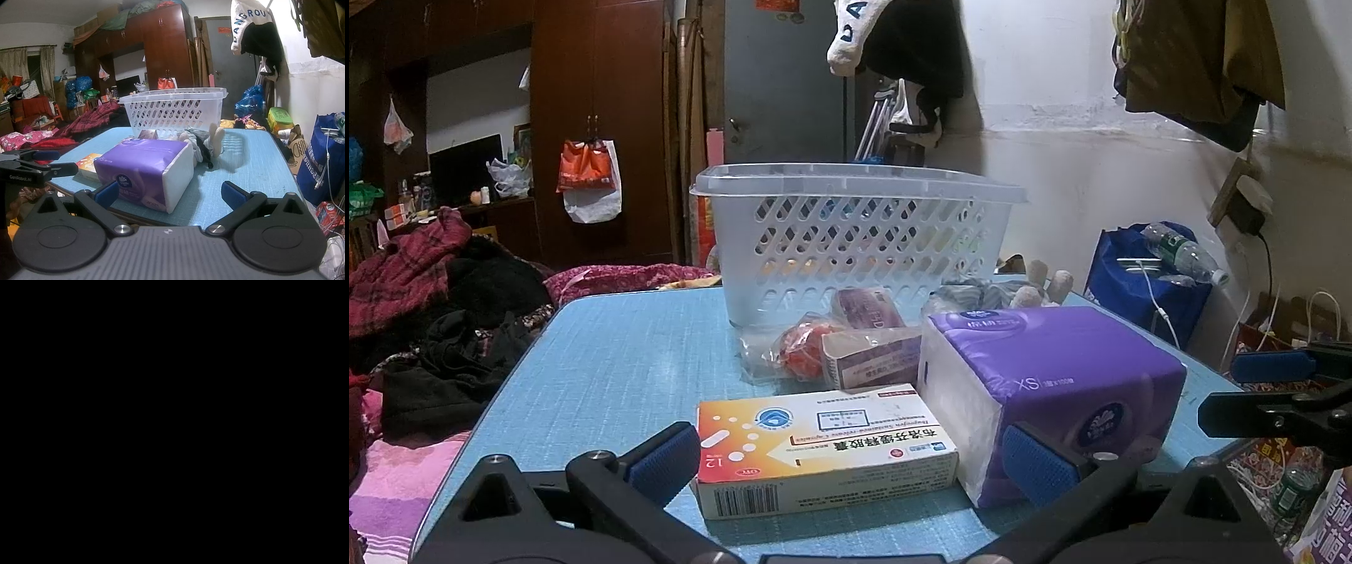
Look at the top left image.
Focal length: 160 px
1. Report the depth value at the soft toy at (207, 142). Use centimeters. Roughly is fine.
29 cm
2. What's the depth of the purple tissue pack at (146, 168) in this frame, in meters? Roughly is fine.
0.18 m
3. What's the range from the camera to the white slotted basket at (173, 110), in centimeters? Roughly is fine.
35 cm
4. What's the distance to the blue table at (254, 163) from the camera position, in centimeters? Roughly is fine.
29 cm
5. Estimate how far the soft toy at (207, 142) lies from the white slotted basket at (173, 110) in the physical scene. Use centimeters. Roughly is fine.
11 cm
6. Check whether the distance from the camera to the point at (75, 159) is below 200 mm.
No
